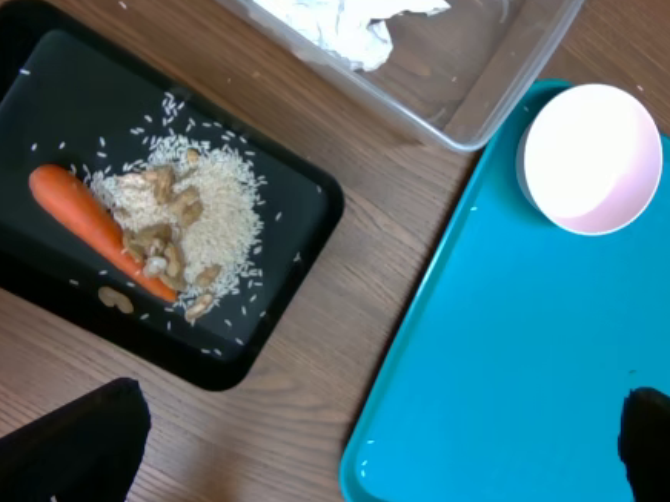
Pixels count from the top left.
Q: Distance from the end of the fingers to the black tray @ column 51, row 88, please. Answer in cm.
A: Something like 39.7 cm.
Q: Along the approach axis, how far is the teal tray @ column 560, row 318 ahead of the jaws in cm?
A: 30.3 cm.
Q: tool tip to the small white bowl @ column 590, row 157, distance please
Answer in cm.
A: Roughly 39.3 cm.
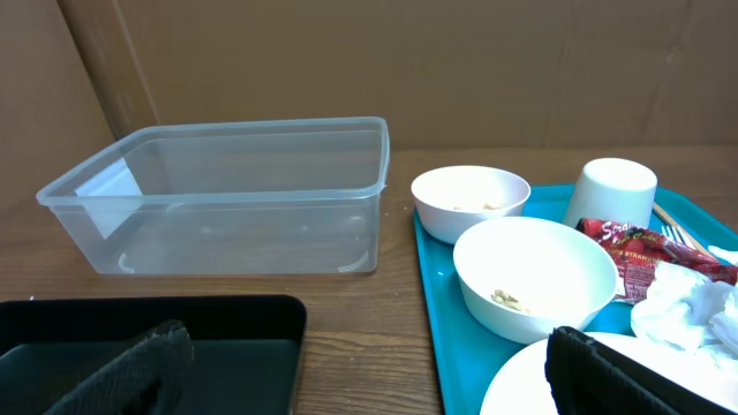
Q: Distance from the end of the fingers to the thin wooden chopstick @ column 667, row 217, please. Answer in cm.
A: Something like 44.5 cm.
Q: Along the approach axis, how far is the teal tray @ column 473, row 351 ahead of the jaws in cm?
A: 13.5 cm.
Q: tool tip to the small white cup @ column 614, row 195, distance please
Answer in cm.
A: Roughly 31.1 cm.
